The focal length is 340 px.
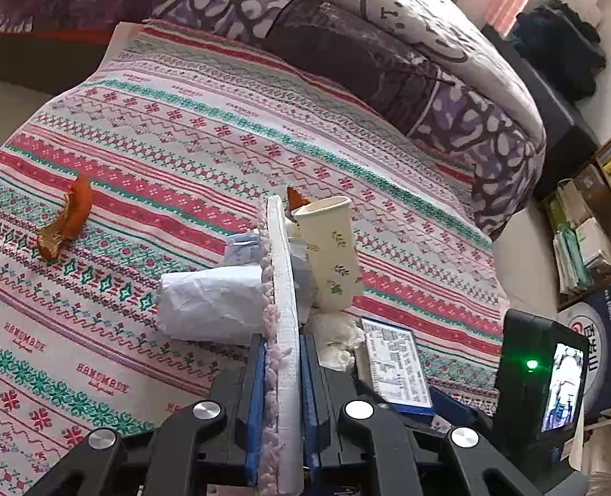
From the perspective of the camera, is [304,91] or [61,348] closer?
[61,348]

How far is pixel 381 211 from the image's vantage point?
0.368 meters

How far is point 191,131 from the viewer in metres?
0.325

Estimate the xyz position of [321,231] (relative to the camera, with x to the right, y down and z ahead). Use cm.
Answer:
(1.1, -1.1, 22.8)

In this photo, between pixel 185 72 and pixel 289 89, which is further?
pixel 289 89

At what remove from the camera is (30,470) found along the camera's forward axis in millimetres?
135

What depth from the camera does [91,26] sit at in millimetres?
419

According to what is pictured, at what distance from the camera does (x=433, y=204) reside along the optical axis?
409mm

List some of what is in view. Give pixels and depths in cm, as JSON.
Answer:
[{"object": "purple quilt", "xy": [235, 1], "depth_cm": 41.8}, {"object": "striped bedspread", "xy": [80, 338], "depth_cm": 19.9}]

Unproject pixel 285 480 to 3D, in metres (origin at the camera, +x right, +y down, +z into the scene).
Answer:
(-0.005, 0.064, 0.078)

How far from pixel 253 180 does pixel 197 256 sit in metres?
0.101

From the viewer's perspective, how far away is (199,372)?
0.225m

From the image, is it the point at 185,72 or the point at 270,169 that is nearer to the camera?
the point at 270,169

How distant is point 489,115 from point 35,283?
0.647 m

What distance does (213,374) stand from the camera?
228mm

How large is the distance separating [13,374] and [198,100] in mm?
331

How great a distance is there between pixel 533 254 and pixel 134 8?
128.0cm

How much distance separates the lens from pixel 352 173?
1.220ft
